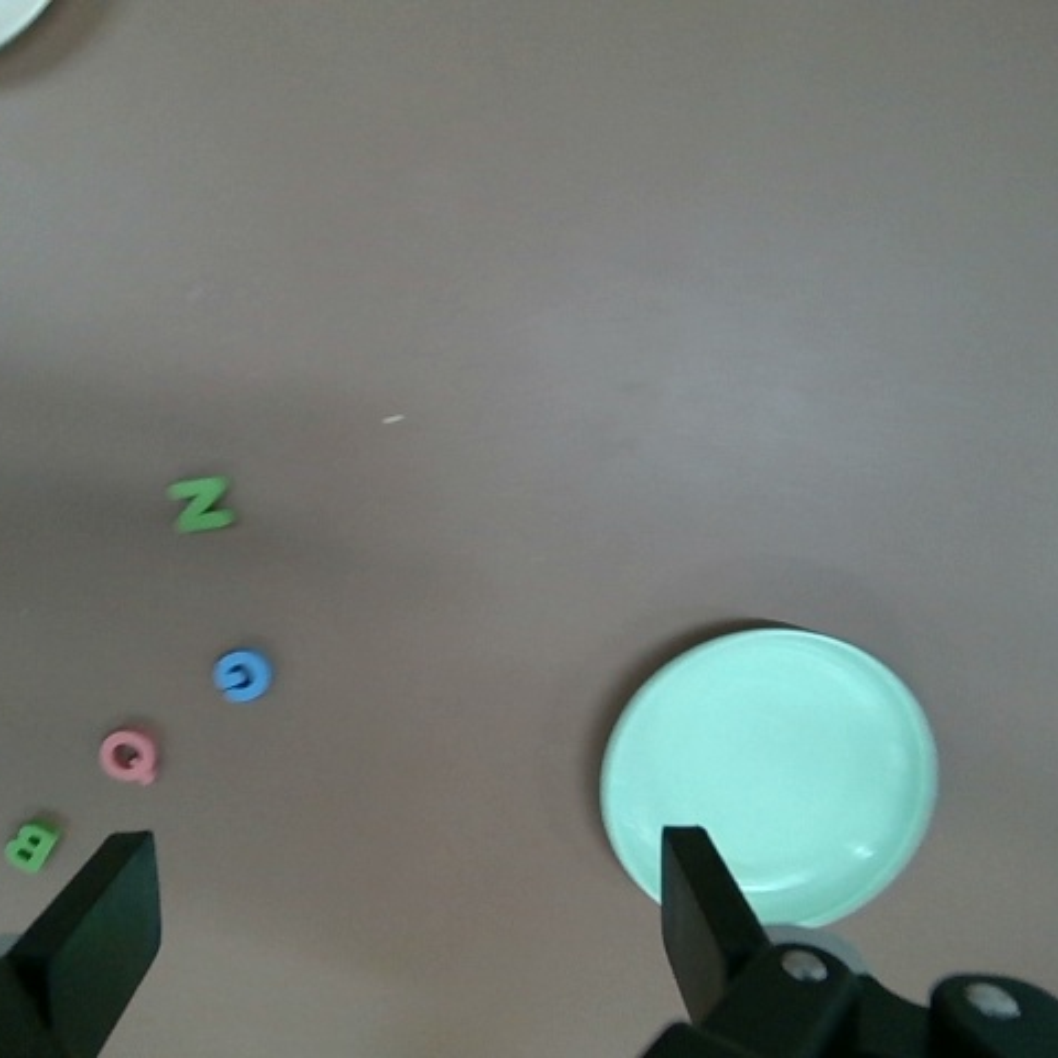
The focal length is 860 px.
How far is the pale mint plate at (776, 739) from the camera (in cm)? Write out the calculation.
Physical span ≈ 20.0 cm
Edge pixels: (610, 739), (931, 808)
Apparent span = √((931 - 610)² + (808 - 739)²) = 328 px
Depth = focal length × physical span / apparent span = 860 × 20.0 / 328 = 52.4 cm
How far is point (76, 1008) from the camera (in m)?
0.118
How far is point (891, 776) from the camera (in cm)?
52.3
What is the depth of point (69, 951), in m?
0.115
